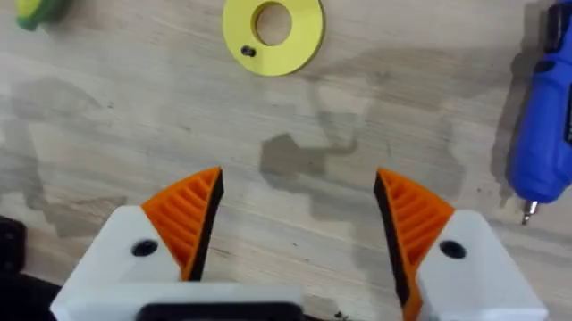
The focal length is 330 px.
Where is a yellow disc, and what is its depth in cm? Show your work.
Location: (271, 61)
Edge pixels: (224, 37), (321, 37)
Apparent span = 321 - 224 = 97 px
True span ≈ 8.7 cm
Distance = focal length * true span / apparent span = 330 * 8.7 / 97 = 29.6 cm
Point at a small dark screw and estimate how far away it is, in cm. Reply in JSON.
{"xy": [247, 50], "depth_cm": 29.4}
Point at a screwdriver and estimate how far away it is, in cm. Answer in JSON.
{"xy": [541, 161], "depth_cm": 25.9}
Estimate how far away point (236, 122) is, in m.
0.33
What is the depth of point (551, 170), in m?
0.26
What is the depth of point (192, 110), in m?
0.33
